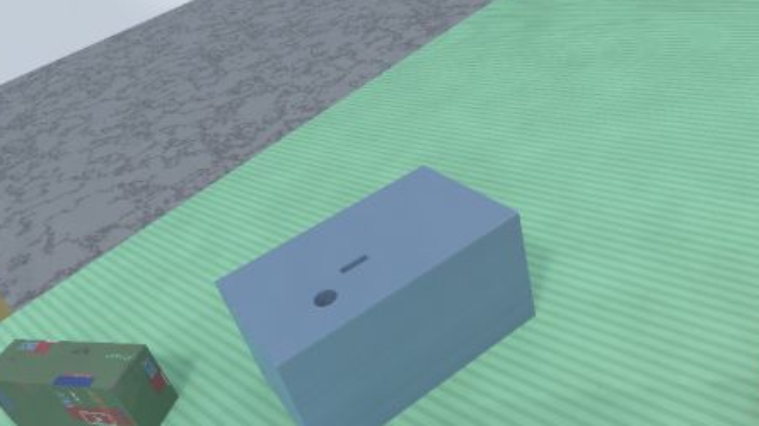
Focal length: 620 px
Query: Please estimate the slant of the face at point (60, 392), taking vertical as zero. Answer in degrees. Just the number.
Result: 2
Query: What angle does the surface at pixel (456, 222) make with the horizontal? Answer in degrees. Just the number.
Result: 0
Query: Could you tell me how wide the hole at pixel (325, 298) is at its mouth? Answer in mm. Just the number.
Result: 12
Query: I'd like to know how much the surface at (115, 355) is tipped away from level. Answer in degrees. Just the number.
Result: 0
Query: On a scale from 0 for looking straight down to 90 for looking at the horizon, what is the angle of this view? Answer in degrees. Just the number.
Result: 58
